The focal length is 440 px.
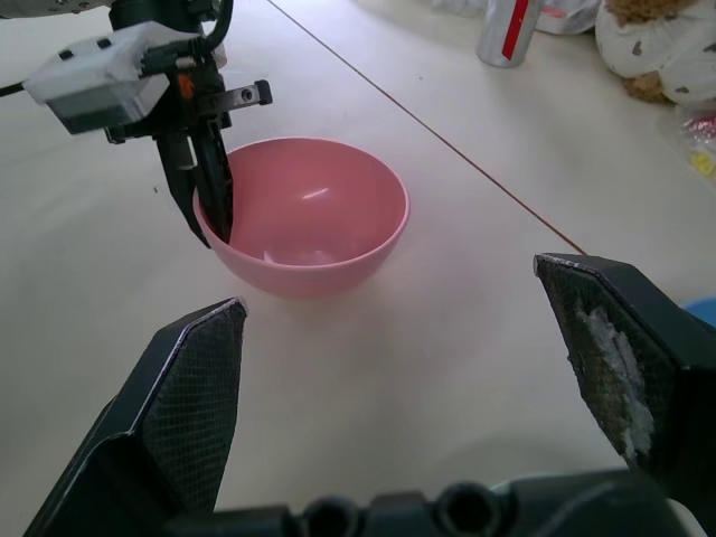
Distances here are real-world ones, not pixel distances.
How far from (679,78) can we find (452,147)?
0.237m

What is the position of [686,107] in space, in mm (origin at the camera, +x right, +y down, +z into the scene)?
(326, -156, 425)

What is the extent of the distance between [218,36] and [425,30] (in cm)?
38.0

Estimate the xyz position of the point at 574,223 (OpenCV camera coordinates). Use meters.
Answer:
(0.172, -0.035, 0.340)

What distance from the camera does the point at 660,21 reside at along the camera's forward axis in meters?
0.406

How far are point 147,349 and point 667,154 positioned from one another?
47.5 centimetres

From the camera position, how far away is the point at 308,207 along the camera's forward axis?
0.298 m

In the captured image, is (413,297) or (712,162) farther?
(712,162)

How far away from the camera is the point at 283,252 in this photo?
0.290 metres

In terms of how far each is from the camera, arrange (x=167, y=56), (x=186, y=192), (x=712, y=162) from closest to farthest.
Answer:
(x=167, y=56) → (x=186, y=192) → (x=712, y=162)

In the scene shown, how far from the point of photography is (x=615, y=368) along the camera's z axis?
71mm

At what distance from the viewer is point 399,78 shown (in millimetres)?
439

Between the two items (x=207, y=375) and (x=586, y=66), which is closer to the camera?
(x=207, y=375)

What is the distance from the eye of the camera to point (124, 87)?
159 millimetres

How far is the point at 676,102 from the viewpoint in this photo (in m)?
0.452

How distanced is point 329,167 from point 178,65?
0.125 meters

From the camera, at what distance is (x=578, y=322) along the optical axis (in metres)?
0.083

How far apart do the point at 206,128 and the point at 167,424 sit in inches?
7.58

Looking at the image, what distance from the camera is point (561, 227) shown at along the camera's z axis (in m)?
0.336

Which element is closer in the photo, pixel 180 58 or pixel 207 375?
pixel 207 375

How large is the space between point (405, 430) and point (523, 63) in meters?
0.424

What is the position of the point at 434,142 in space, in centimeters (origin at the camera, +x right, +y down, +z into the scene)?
(7.1, -10.8, 37.8)

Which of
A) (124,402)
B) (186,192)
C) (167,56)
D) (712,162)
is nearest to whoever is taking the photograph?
(124,402)
